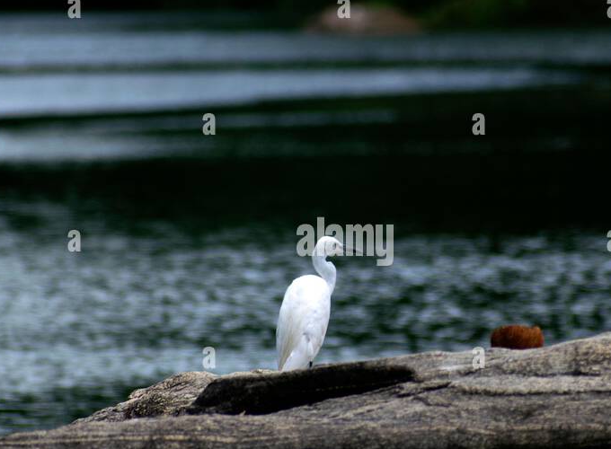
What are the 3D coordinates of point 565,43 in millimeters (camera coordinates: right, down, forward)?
(10490, -7300, 69820)

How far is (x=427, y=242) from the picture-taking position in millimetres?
27969

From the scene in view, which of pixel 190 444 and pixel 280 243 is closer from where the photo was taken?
pixel 190 444

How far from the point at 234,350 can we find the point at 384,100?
3248cm

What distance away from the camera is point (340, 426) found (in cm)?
948

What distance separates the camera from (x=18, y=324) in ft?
74.1

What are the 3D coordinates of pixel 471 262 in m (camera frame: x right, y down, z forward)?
(2.47, 0.57, 25.76)

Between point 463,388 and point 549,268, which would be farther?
point 549,268

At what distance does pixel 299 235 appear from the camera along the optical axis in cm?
2793

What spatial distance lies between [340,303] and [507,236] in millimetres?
5950

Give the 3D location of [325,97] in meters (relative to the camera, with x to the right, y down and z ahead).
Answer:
(0.62, -3.87, 52.88)

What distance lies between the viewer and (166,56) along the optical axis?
7174cm

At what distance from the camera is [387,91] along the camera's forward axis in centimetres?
5429

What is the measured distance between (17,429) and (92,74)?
162ft

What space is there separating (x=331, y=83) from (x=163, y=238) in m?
28.9

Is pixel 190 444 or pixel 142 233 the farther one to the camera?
pixel 142 233

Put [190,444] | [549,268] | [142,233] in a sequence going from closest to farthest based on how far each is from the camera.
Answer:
[190,444] < [549,268] < [142,233]

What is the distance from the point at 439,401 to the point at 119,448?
1.82 metres

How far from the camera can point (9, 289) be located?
25.0 metres

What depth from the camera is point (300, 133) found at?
4371 cm

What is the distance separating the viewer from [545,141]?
4010 centimetres

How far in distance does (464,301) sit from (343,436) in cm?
1335

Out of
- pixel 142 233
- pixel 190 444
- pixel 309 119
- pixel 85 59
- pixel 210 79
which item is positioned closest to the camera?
pixel 190 444
